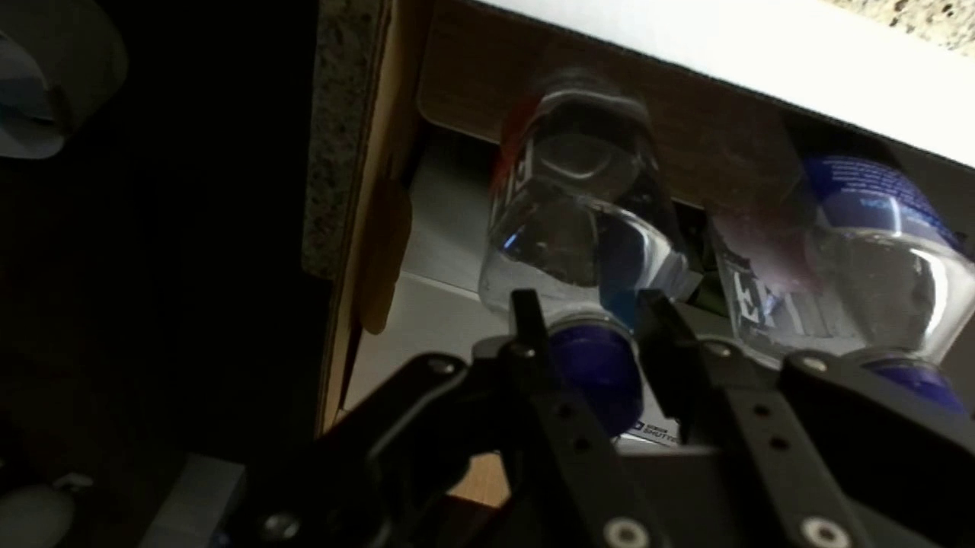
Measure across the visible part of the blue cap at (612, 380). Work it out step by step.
Actual size ~ 3.1 cm
Endpoints: (570, 326), (640, 415)
Size in the image = sqrt((640 - 570)**2 + (415 - 326)**2) = 113 px
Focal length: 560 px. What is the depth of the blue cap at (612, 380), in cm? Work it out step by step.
Distance from the camera = focal length * actual size / size in the image = 560 * 3.1 / 113 = 15.4 cm
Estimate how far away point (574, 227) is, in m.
0.190
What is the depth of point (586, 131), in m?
0.222
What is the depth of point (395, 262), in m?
0.276
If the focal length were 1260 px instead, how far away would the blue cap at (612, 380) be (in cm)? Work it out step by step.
Distance from the camera = focal length * actual size / size in the image = 1260 * 3.1 / 113 = 34.6 cm
